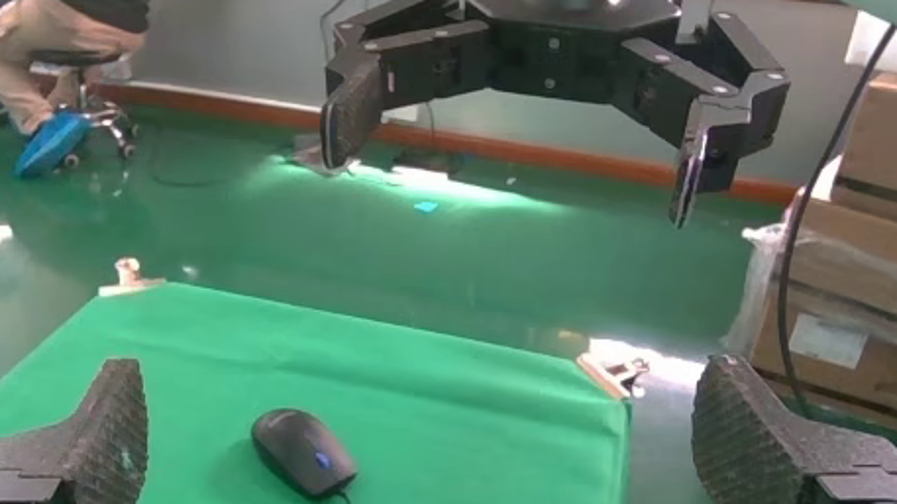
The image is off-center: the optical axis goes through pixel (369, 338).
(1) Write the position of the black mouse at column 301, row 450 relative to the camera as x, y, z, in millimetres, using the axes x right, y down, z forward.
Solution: [-56, 92, 703]
